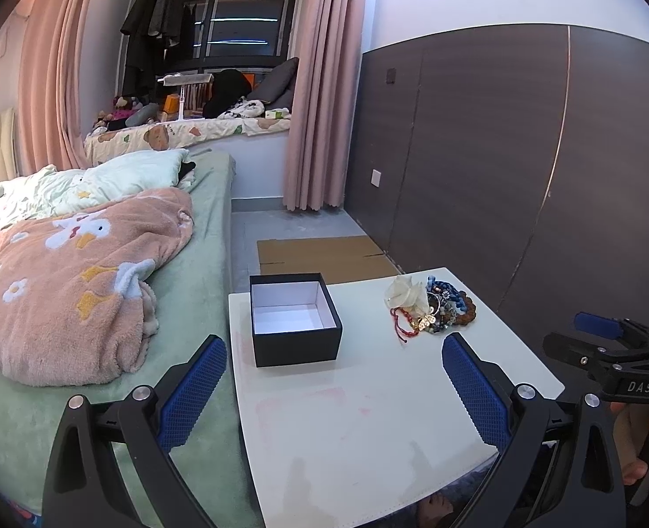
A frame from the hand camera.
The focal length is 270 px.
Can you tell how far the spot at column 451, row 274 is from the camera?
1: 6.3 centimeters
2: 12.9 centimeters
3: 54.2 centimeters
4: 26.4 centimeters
3: 54.2 centimeters
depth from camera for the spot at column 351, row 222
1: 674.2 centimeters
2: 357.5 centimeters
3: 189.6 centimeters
3: 189.6 centimeters
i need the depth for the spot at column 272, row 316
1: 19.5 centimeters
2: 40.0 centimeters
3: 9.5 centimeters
2: 40.0 centimeters
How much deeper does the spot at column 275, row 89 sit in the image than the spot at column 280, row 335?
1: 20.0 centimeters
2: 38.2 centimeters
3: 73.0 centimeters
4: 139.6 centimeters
4: 139.6 centimeters
